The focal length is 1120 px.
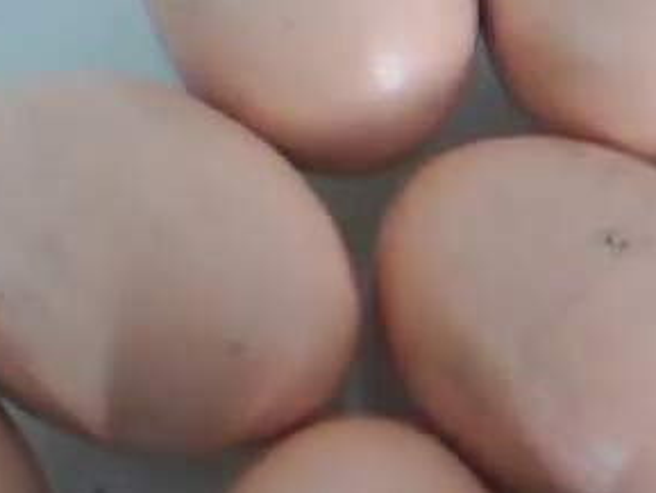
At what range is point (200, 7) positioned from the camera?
0.430 feet

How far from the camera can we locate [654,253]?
11.4 centimetres

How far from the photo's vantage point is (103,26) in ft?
0.583

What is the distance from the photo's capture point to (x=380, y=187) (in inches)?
6.50

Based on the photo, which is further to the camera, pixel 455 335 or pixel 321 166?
pixel 321 166

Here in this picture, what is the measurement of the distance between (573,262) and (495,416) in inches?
0.69

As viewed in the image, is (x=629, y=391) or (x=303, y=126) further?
(x=303, y=126)

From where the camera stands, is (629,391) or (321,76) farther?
(321,76)

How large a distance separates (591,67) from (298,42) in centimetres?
3.4

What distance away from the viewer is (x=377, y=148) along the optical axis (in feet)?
0.447

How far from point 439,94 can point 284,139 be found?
0.76 inches

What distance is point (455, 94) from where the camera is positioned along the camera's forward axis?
0.138m

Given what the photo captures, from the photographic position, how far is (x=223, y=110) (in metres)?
0.133

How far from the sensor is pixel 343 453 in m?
0.110

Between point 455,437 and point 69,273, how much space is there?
44 mm

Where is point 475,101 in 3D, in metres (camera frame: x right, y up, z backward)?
(0.022, 0.022, -0.170)

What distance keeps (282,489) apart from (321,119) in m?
0.045

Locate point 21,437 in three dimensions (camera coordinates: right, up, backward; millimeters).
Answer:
(-33, -21, -122)

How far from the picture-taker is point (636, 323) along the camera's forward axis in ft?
0.360

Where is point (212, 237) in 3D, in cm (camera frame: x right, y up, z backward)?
(-1.2, 0.1, -11.6)
